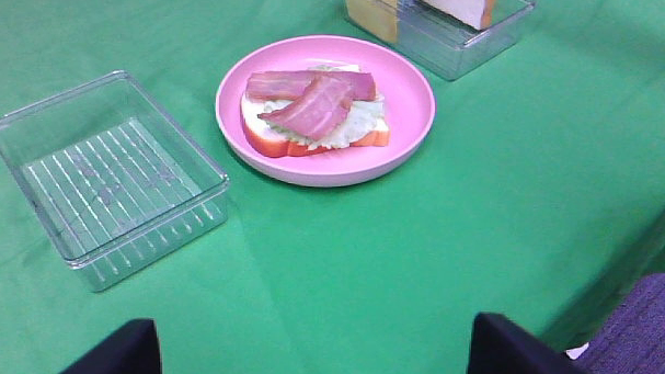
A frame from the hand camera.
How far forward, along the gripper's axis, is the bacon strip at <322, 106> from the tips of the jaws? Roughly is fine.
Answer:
0.40 meters.
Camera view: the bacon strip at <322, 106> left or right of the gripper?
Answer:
Right.
